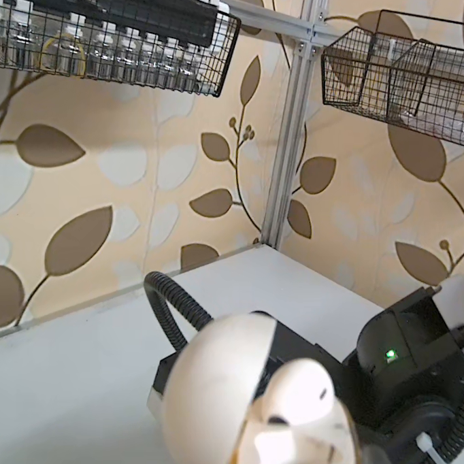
To push the lid toward the white earbud seen at (296, 398), which side of the lid does my hand go on, left or right, from the camera's view? left
In Hebrew reading order, which of the lid or the white earbud seen at (296, 398) would be read last? the lid
